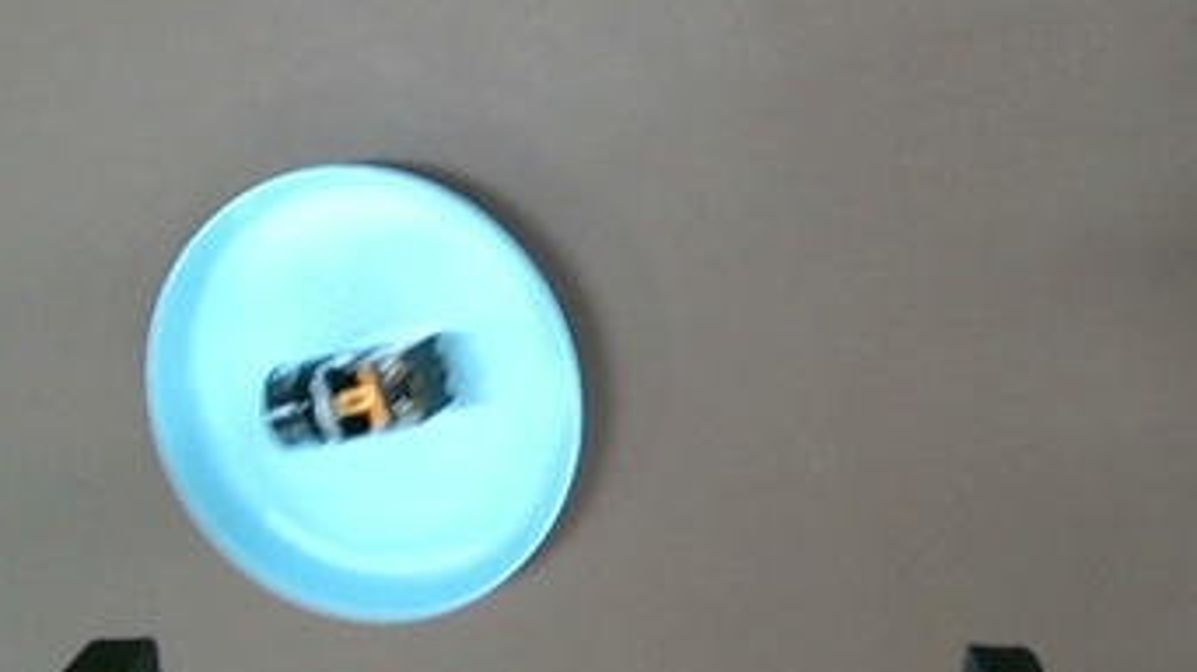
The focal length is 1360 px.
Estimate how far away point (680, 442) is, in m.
0.527
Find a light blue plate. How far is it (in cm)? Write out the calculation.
Position in the image: (407, 523)
Endpoints: (201, 229), (527, 555)
Size in the image = √((527 - 201)² + (555 - 229)²) = 461 px
Physical size ≈ 18.3 cm
Depth = focal length × physical size / size in the image = 1360 × 18.3 / 461 = 54.0 cm
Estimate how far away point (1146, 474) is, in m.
0.488
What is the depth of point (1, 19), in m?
0.567
